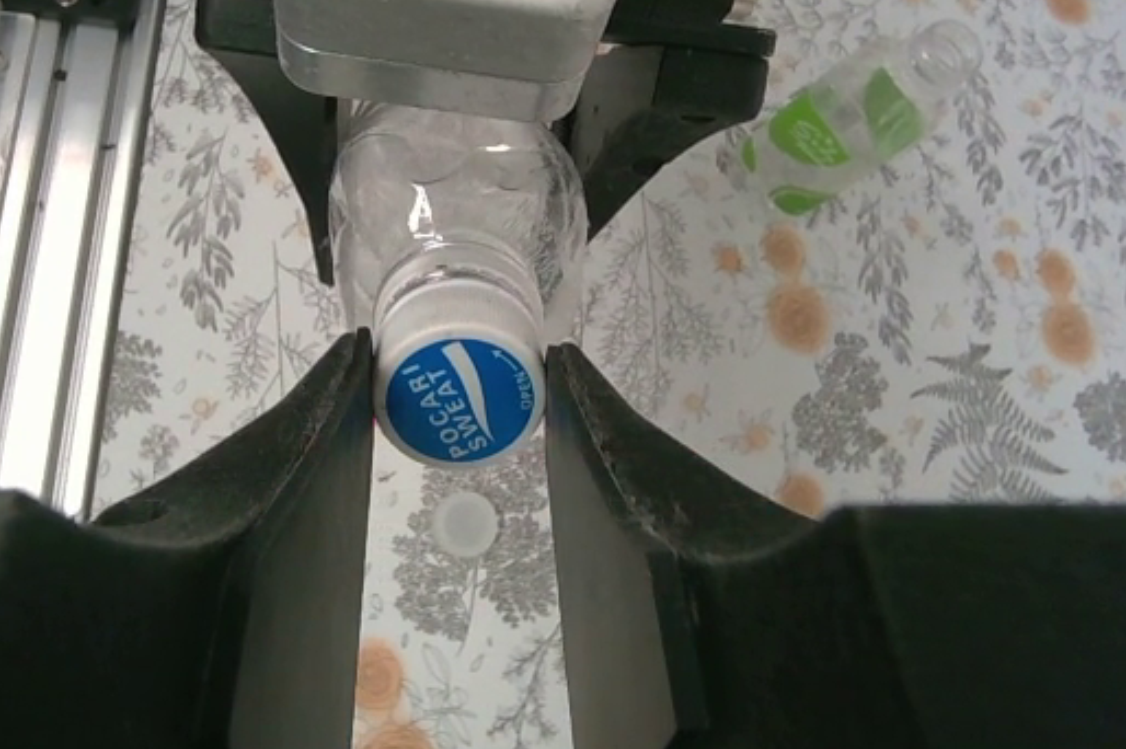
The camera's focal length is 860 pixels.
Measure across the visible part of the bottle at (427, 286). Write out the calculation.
Real size ≈ 5.5 cm
Edges: (335, 277), (577, 301)
Size in the image = √((577 - 335)² + (301 - 277)²) = 243 px
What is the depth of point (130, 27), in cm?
47.9
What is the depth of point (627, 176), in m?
0.206
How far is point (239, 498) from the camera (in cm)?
7.5
